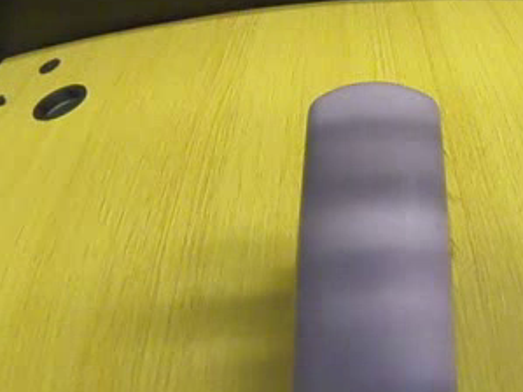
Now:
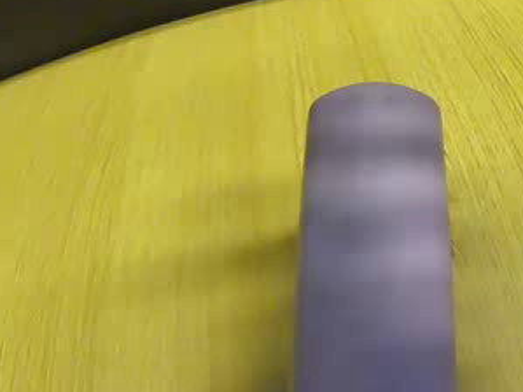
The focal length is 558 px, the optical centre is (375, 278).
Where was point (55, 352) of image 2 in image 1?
[167, 222]
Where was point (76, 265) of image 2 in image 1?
[192, 165]
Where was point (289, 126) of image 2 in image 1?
hidden
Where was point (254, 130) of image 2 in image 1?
hidden
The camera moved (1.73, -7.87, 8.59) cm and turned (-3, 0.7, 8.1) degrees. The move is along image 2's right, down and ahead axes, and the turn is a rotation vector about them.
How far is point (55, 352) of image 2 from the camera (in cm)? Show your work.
Match in image 1: (167, 222)
Lens distortion: too large to triangulate
Depth by eye: about 23.9 cm
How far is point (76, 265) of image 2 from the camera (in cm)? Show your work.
Match in image 1: (192, 165)
Lens distortion: too large to triangulate
Depth by eye: about 26.6 cm
